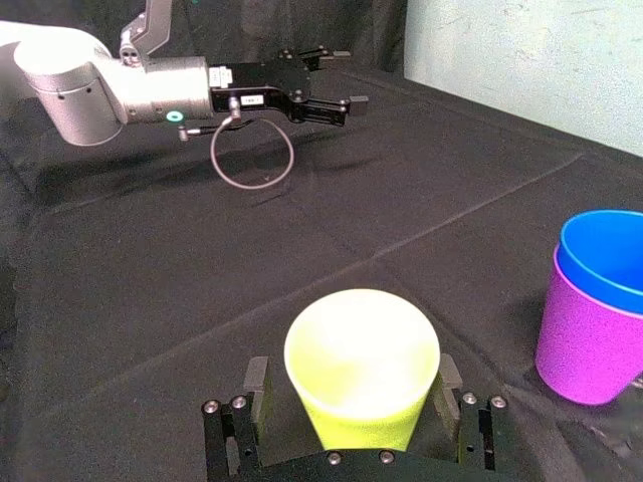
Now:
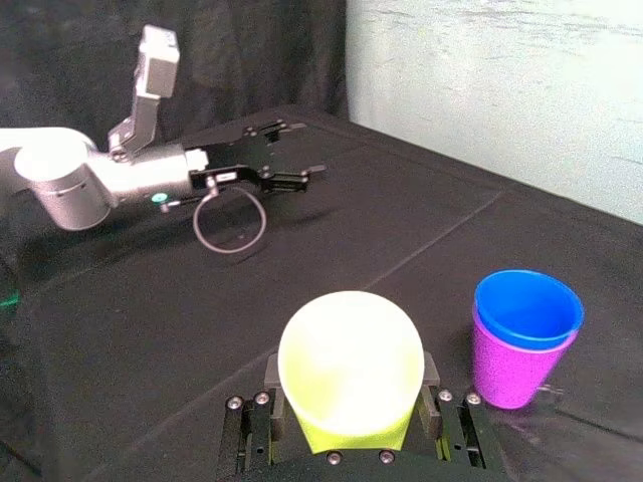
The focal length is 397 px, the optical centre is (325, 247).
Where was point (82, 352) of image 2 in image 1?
[73, 279]
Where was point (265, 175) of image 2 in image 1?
[297, 99]
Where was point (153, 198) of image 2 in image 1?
[167, 116]
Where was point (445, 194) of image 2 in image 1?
[510, 152]
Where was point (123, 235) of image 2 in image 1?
[142, 169]
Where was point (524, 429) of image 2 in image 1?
[607, 433]
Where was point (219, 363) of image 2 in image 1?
[219, 305]
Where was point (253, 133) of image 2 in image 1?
[289, 55]
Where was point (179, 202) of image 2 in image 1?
[199, 130]
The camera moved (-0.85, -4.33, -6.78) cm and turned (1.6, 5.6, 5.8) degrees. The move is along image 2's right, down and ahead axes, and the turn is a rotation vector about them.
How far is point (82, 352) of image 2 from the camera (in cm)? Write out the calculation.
Same point in image 1: (73, 279)
Lens distortion: small
With the camera's turn undone = (73, 279) rotated by (-1.6, -5.6, -5.8) degrees = (19, 322)
Disparity in x = 19 - 82 = -63 px
Pixels from centre = 19 - 325 = -306 px
Depth = (focal length · move right - pixels from centre · move ahead) / disparity = (397 · (-0.85) - (-306) · (-6.78)) / (-63) = (-337.45 - 2074.68) / (-63) = -2412.13 / (-63) = 38.3 cm
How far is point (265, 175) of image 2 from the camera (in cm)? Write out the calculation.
Same point in image 1: (297, 99)
Lens distortion: small
With the camera's turn undone = (297, 99) rotated by (-1.6, -5.6, -5.8) degrees = (244, 115)
Disparity in y = 115 - 175 = -60 px
Pixels from centre = 115 - 247 = -132 px
Depth = (focal length · move down - pixels from centre · move ahead) / disparity = (397 · (-4.33) - (-132) · (-6.78)) / (-60) = (-1719.01 - 894.96) / (-60) = -2613.97 / (-60) = 43.6 cm
